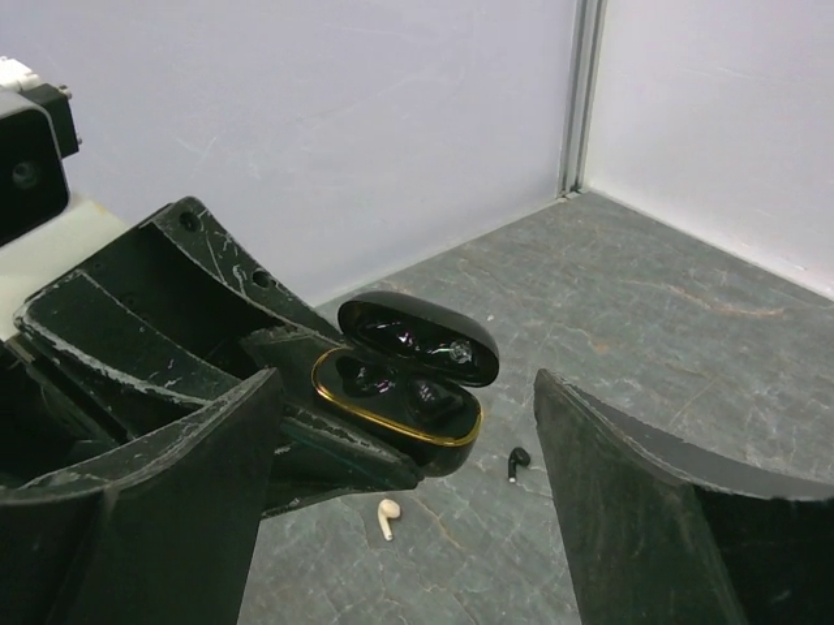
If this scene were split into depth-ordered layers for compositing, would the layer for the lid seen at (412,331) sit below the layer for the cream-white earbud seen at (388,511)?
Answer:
No
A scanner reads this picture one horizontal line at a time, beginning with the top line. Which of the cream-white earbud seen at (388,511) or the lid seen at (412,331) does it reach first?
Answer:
The lid
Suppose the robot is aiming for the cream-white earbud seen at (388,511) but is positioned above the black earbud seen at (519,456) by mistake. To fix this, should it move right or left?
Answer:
Left
